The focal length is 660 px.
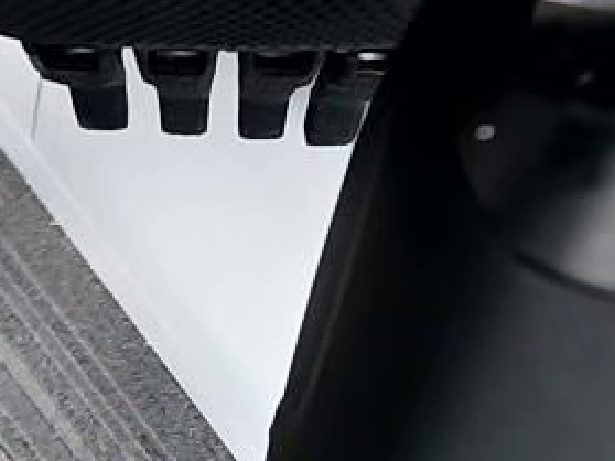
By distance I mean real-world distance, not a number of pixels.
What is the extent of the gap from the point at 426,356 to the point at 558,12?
0.02 m

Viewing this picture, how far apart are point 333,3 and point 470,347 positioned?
0.04m

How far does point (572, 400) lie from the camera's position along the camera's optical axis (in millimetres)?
44

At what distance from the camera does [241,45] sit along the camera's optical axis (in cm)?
7.7

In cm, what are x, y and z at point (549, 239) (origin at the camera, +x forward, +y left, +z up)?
(4.0, -1.4, -0.1)

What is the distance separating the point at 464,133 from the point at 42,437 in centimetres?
57.7

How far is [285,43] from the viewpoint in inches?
2.98

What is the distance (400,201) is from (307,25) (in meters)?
0.03

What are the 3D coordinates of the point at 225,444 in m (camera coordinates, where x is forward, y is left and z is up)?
(0.598, 0.075, -0.196)

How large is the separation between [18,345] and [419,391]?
1.859 feet

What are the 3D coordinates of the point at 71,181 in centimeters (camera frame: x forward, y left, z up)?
(46.2, 17.1, 3.5)

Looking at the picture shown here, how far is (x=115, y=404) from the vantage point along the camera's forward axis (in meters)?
0.57

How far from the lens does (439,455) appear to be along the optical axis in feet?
0.15

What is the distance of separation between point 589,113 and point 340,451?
0.03 meters

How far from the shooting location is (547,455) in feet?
0.15

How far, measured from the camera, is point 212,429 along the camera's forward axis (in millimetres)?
600

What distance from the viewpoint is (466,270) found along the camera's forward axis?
0.137 feet

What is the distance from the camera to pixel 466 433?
0.146ft
